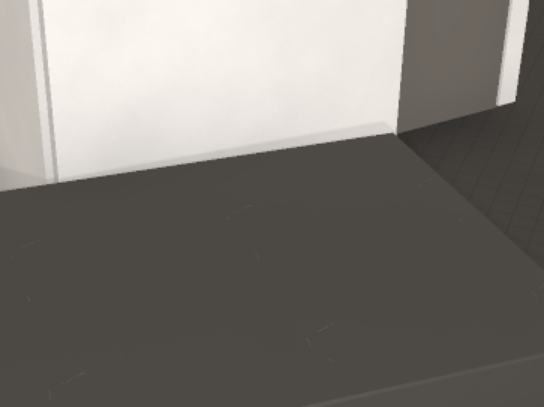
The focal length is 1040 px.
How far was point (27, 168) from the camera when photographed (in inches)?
17.81

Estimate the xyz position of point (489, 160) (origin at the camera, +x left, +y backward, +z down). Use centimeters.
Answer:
(-11.3, -54.8, -2.2)

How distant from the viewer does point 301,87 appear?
476mm

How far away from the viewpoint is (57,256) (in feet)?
1.206

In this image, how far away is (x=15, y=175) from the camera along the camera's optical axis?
1.553ft

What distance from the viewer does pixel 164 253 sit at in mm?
371

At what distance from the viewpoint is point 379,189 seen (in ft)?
1.366

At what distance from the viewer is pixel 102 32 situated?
1.344ft

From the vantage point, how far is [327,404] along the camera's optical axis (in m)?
0.302

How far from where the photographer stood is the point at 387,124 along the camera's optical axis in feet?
1.688

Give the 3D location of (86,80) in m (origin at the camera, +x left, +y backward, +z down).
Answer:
(0.075, -0.415, -0.050)
